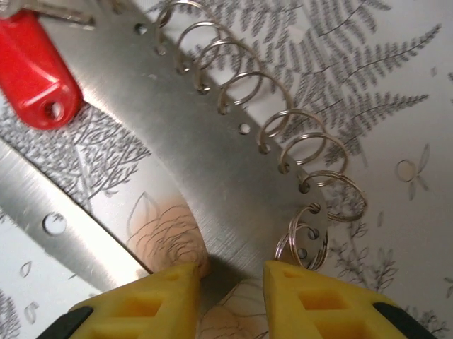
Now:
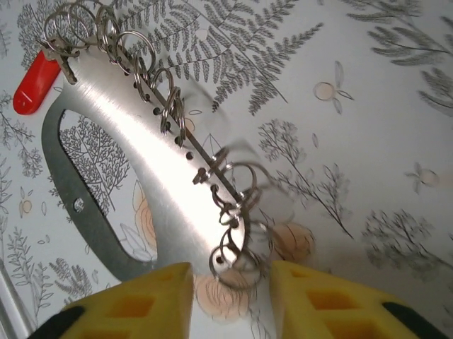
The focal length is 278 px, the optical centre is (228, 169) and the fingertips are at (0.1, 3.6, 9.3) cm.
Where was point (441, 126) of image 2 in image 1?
out of view
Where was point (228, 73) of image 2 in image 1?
[314, 102]
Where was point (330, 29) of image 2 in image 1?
[432, 106]
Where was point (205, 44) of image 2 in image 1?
[296, 50]
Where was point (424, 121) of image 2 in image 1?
out of view
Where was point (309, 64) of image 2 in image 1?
[401, 135]
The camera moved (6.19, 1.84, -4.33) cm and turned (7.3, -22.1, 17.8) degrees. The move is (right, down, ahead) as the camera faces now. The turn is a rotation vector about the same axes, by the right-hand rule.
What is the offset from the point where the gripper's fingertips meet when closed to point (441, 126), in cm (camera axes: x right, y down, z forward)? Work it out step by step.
In image 1: out of view, so can't triangulate
Estimated depth ≈ 10.3 cm
Right of the camera = (x − centre x) × depth ÷ focal length = (441 − 228) × 10.3 ÷ 278 = 7.9 cm
Down from the camera = (y − centre y) × depth ÷ focal length = (126 − 169) × 10.3 ÷ 278 = -1.6 cm
Offset = (right, down, depth) − fingertips = (7.9, -1.6, 10.3) − (0.1, 3.6, 9.3) = (7.8, -5.2, 1.0) cm
Between the fingers? no
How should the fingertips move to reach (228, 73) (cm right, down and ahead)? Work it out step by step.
In image 1: (314, 102)
Lens distortion: small
With the camera's turn undone = (314, 102) rotated by (-7.3, 22.1, -17.8) degrees = (422, 83)
Shift in x = 422 − 228 = 194 px
Pixels from centre = 422 − 228 = 194 px
Depth = (focal length × move right − pixels from centre × move ahead) ÷ shift = (278 × 6.19 − 194 × (-4.33)) ÷ 194 = (1720.82 − (-840.02)) ÷ 194 = 2560.84 ÷ 194 = 13.2 cm
Right of the camera = (x − centre x) × depth ÷ focal length = (228 − 228) × 13.2 ÷ 278 = 0.0 cm
Down from the camera = (y − centre y) × depth ÷ focal length = (73 − 169) × 13.2 ÷ 278 = -4.6 cm
Offset = (right, down, depth) − fingertips = (0.0, -4.6, 13.2) − (0.1, 3.6, 9.3) = (-0.1, -8.2, 3.9) cm
Between the fingers? no
